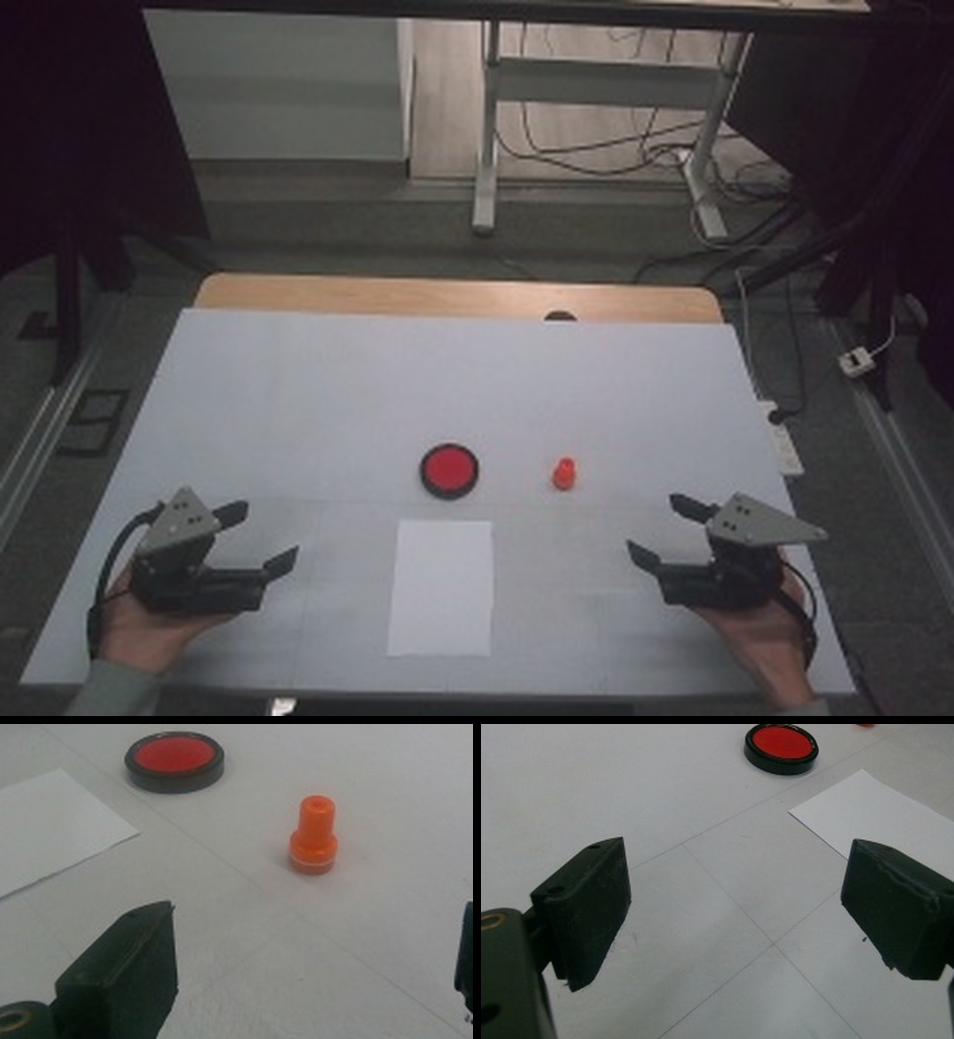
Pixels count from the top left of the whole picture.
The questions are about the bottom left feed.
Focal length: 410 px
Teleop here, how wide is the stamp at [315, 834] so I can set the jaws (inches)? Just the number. 0.9
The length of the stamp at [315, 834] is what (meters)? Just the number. 0.041
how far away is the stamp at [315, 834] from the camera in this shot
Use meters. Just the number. 0.212
